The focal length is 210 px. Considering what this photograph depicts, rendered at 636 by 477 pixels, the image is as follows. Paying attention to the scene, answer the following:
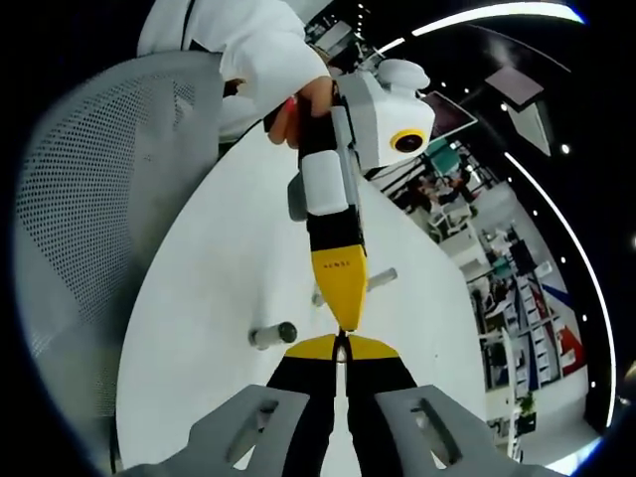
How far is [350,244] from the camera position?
103 millimetres

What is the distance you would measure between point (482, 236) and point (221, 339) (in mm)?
5149

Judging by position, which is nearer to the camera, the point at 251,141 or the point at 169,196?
the point at 169,196

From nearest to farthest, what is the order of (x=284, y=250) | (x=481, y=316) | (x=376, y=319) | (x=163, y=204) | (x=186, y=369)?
(x=186, y=369), (x=163, y=204), (x=284, y=250), (x=376, y=319), (x=481, y=316)

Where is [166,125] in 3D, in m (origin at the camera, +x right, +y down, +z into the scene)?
(-0.169, -0.122, 0.143)

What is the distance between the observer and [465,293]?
0.875 m

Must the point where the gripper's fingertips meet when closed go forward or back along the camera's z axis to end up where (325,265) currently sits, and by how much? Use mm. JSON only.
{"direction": "back", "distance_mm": 21}

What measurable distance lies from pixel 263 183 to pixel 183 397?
31.8 centimetres

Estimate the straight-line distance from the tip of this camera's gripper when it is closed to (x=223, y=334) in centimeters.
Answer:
12.9

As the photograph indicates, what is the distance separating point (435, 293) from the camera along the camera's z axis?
585mm

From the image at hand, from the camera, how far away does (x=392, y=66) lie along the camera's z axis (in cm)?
10.6

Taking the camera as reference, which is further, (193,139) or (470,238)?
(470,238)

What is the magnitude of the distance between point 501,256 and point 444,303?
3654 mm

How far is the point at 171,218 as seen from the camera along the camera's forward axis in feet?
0.697

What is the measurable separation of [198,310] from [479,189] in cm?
606.5

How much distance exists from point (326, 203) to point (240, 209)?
211 mm

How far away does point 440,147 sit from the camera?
1489 mm

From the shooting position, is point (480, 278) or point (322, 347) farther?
point (480, 278)

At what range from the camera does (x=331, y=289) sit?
10.5cm

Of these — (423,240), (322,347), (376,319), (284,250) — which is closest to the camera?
(322,347)

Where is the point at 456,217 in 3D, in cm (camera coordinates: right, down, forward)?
(196.8, -40.8, 284.9)

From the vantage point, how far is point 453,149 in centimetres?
147.4

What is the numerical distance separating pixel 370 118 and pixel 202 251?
212 millimetres

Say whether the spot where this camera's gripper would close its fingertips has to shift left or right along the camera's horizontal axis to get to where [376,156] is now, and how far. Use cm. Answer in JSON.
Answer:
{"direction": "right", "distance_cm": 3.2}

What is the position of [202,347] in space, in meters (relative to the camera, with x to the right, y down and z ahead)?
(-0.123, 0.101, 0.159)

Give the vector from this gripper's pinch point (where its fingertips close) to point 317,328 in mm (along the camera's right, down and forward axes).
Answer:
(-20, 50, 137)

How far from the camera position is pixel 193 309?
172 millimetres
